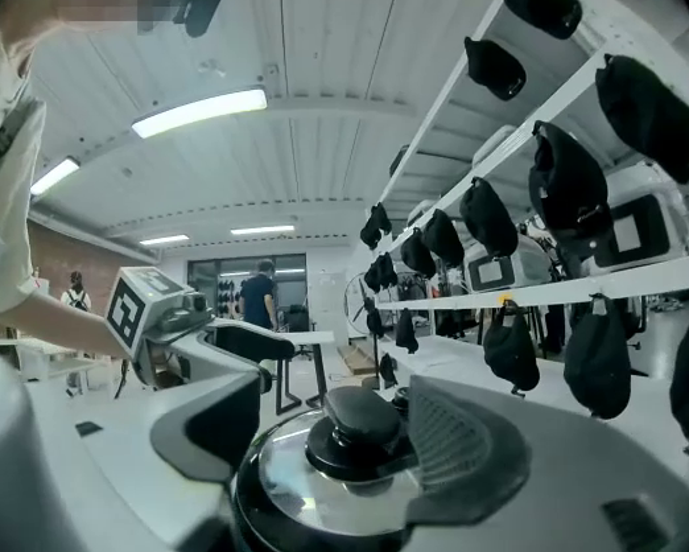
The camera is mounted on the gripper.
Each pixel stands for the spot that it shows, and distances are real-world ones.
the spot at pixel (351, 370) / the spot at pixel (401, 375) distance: 1.11 meters
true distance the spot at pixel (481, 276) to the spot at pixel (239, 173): 2.96 meters
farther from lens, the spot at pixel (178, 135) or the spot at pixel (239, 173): the spot at pixel (239, 173)
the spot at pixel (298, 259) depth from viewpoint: 4.95 meters
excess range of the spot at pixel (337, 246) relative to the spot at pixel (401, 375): 3.14 meters
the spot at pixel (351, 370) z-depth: 2.88 meters
